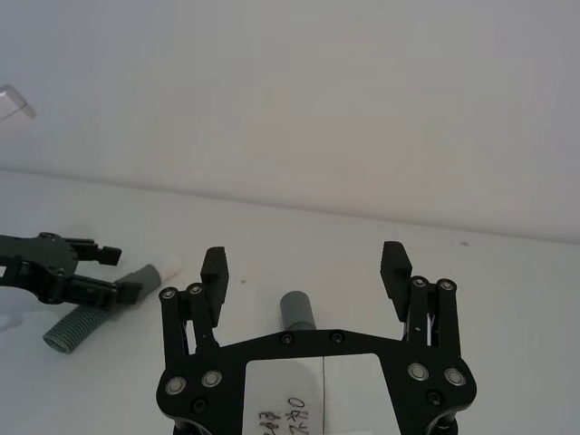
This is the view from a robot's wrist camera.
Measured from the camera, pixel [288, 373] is 106 mm away.
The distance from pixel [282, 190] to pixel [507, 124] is 268 mm.
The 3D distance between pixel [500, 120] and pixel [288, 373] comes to 378 mm.
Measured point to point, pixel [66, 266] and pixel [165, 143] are 231 mm apart.
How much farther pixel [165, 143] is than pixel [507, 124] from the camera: 87 mm.
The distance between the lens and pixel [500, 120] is 373 mm.
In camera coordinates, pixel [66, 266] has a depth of 273 mm.
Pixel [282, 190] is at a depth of 470 mm.
